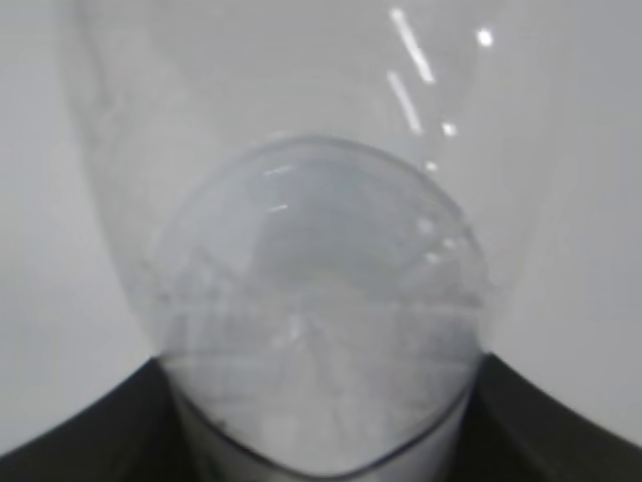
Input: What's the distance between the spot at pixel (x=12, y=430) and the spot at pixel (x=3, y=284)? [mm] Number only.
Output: 97
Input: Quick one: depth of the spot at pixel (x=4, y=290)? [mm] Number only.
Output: 336
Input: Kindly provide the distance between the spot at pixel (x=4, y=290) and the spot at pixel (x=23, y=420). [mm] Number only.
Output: 87
